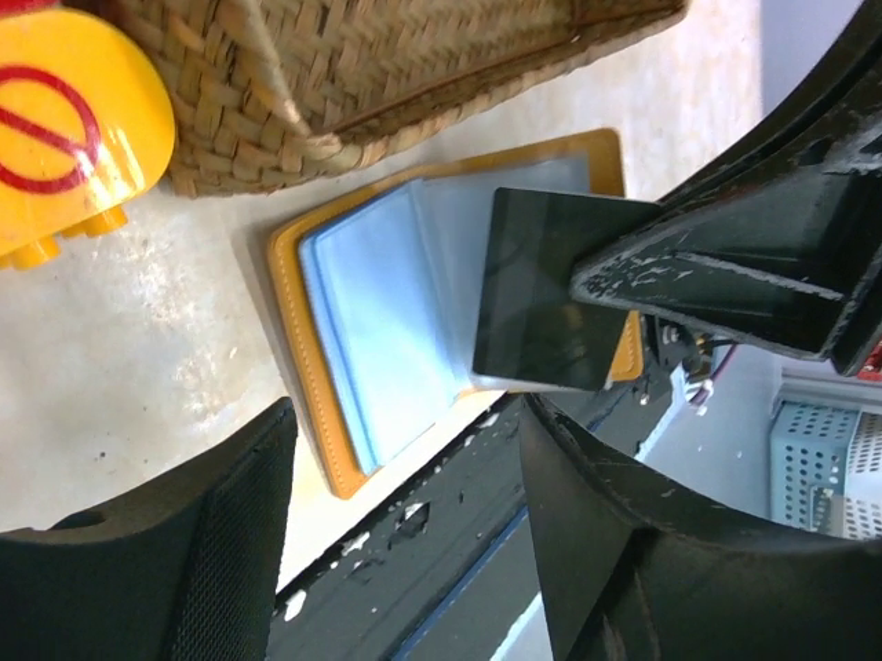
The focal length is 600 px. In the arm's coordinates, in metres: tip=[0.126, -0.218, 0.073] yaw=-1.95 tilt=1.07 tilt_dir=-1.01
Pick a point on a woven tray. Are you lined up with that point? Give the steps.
Woven tray: at (314, 83)
Going straight down, the gripper lands at: (262, 377)
Error right in the picture ≈ 0.019 m
Error up in the picture ≈ 0.097 m
Picture right, in the arm's axes = (cos(yaw), sin(yaw)) = (cos(-1.95), sin(-1.95)) = (-0.370, -0.929)
Picture up, in the arm's axes = (-sin(yaw), cos(yaw)) = (0.929, -0.370)
Move = error right × picture right + error up × picture up = 0.019 × (-0.370, -0.929) + 0.097 × (0.929, -0.370) = (0.083, -0.054) m
New position = tip + move = (0.126, -0.218) + (0.083, -0.054) = (0.209, -0.272) m
Length of the move = √(0.083² + (-0.054)²) = 0.099 m
Lined up (within 0.02 m)? 0.099 ≥ 0.02, so no
